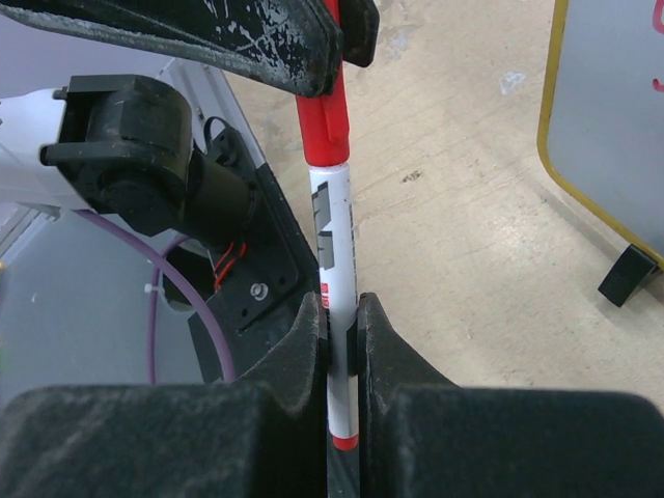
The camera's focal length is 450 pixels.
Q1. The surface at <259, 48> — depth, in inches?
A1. 3.5 inches

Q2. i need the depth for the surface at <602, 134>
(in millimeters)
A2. 185 millimeters

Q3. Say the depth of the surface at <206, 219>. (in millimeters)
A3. 335 millimeters

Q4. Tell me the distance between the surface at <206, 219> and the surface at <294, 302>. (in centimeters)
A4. 8.9 centimeters

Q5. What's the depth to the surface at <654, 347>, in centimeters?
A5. 20.0 centimeters

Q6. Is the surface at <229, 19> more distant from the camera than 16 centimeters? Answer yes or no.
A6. no

